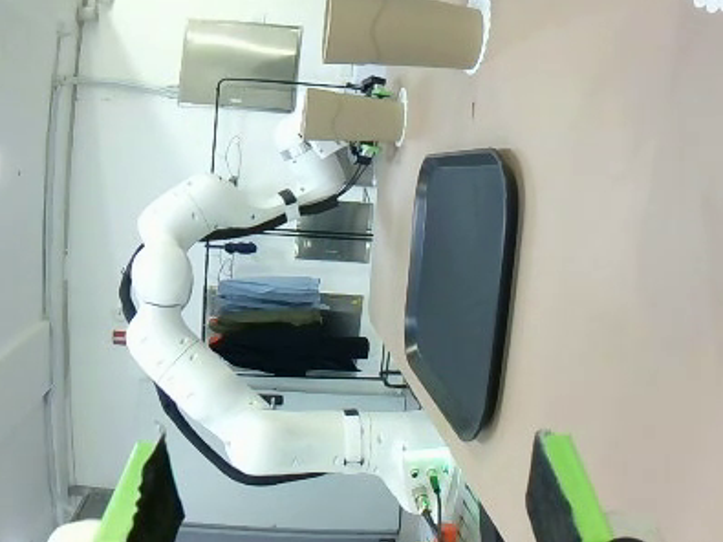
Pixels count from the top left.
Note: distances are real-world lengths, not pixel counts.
Operator: how far away is the point at 577,343 from the point at 275,513
A rough figure will do.
Robot: approx. 4.5 m
Operator: State how much farther from the camera the point at 213,286 is than the point at 421,184. A rough figure will do.
Robot: approx. 3.5 m
Operator: From the viewpoint of this shot, is the point at 442,378 under 0.36 m away? Answer yes or no.
Robot: no
